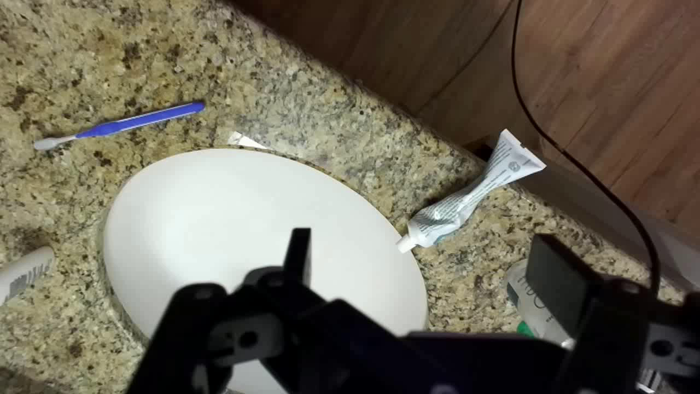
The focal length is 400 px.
What's the length of the vector from the point at 677,200 to the basin at 246,208? approx 1342 mm
What's the length of the vector from the point at 205,372 to the point at 68,308? approx 531 mm
What's the length of the vector from the point at 143,248 to the point at 482,279? approx 397 mm
What's the length of the vector from the point at 243,69 to the point at 566,151? approx 1075 mm
Do you think the point at 566,151 or the basin at 246,208 is closer to the camera? Pretty sure it's the basin at 246,208.
Depth reading at the point at 482,279? Estimated at 442 mm.
